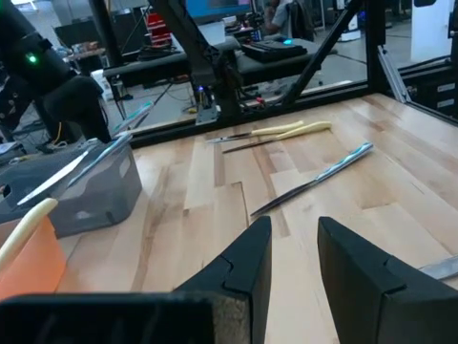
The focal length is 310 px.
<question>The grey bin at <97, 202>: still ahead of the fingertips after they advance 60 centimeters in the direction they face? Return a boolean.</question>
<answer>False</answer>
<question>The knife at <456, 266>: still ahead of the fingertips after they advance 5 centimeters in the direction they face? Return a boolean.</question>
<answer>True</answer>
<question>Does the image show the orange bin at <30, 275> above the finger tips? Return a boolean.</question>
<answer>False</answer>
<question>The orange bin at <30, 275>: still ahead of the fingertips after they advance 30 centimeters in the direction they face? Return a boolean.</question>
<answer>False</answer>
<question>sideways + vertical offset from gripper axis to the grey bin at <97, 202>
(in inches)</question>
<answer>Left by 9.5 inches and down by 4.8 inches</answer>
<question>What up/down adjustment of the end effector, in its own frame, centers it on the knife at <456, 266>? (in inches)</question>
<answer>Down by 4.3 inches</answer>
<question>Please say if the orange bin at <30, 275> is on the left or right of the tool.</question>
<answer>Left</answer>
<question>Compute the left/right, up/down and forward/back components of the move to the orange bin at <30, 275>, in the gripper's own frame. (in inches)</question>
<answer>Left by 9.4 inches, down by 5.3 inches and forward by 5.7 inches</answer>
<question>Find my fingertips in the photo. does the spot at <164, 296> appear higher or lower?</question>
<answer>Lower</answer>
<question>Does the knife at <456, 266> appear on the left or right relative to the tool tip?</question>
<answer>Right</answer>
